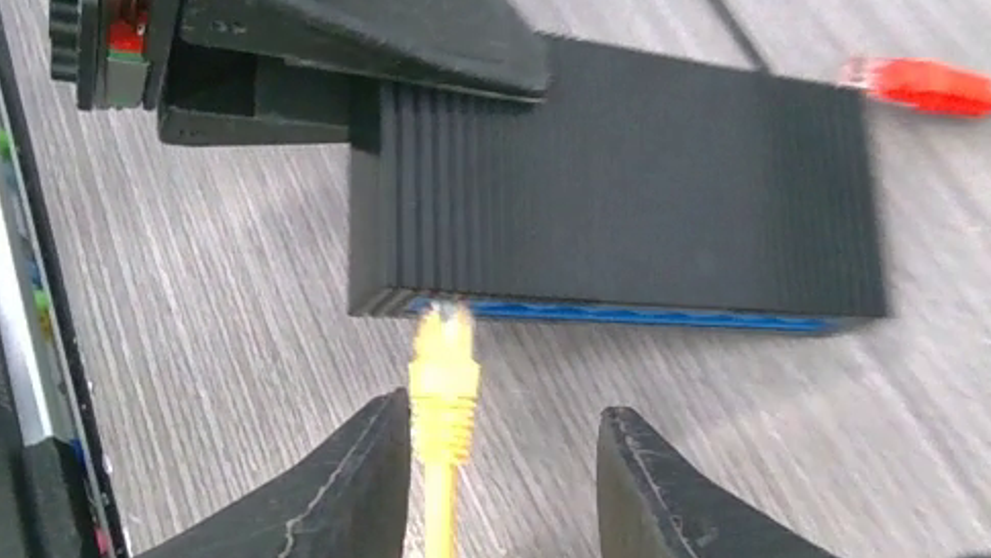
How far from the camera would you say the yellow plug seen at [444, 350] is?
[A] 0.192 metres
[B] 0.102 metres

A

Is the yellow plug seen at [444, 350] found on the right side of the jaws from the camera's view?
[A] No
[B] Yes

A

